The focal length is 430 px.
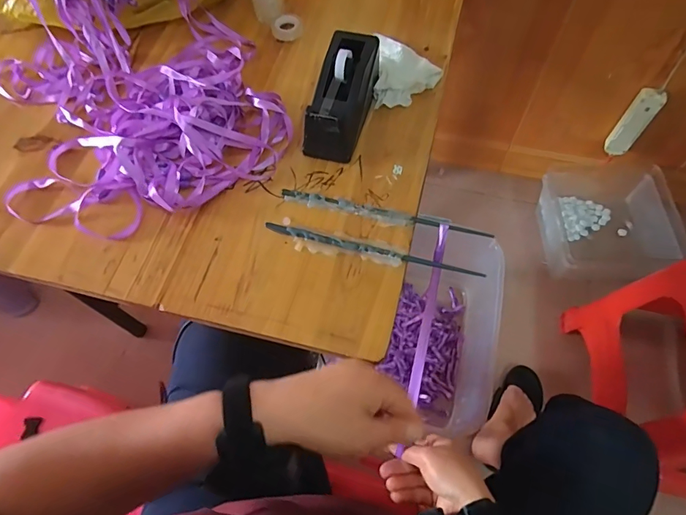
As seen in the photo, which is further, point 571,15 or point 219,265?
point 571,15

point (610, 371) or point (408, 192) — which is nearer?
point (408, 192)

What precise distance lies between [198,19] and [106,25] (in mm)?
122

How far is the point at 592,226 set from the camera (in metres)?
1.264

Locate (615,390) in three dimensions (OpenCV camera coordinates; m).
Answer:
(0.563, 0.275, 0.893)

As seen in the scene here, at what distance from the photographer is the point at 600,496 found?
522 millimetres

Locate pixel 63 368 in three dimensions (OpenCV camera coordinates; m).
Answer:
(-0.809, 0.321, 1.252)

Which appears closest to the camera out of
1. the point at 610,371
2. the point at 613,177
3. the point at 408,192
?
the point at 408,192

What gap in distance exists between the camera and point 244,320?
0.436 metres

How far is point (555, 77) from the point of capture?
1.060 m

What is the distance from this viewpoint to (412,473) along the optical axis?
0.523 meters

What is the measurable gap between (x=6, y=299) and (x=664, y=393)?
177.5 centimetres

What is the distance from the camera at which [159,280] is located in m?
0.457

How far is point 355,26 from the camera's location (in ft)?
2.083

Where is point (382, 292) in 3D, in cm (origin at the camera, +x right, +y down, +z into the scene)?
(4.1, 3.5, 44.0)

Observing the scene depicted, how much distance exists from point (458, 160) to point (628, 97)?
17.59 inches

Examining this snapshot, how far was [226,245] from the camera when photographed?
1.549 ft

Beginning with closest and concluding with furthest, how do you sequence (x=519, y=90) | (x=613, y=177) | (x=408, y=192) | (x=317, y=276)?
(x=317, y=276) → (x=408, y=192) → (x=519, y=90) → (x=613, y=177)

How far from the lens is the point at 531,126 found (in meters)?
1.202

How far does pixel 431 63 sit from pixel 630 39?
2.141ft

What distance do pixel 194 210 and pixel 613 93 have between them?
1.052 m

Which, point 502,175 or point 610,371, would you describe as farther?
point 502,175

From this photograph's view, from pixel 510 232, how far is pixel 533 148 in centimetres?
25.5
